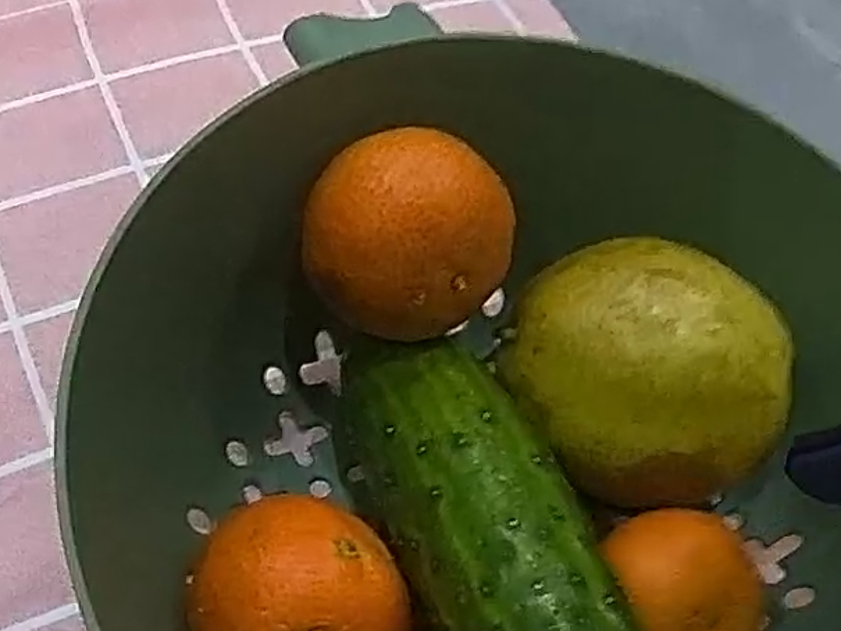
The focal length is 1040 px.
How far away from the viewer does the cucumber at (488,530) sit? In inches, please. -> 7.7
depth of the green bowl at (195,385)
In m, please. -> 0.214
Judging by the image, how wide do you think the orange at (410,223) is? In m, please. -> 0.044
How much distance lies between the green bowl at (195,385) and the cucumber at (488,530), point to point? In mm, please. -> 70
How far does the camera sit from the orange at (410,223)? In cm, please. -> 20.4
